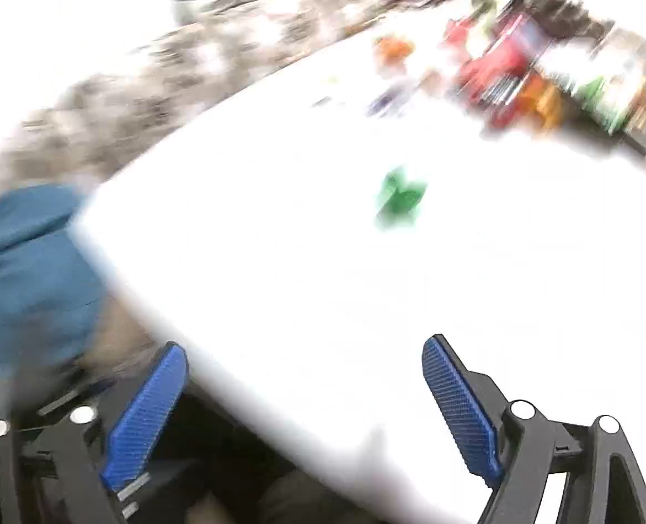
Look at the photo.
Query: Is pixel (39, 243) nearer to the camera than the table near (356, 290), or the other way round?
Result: The table near (356, 290).
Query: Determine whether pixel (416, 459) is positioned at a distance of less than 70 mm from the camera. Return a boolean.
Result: False
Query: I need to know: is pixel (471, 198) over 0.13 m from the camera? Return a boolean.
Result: True
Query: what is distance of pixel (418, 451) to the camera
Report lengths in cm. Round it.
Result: Looks like 14 cm.
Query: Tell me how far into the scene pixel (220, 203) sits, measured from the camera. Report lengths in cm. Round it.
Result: 29 cm from the camera.
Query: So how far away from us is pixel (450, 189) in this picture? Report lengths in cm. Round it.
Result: Roughly 25 cm from the viewpoint.
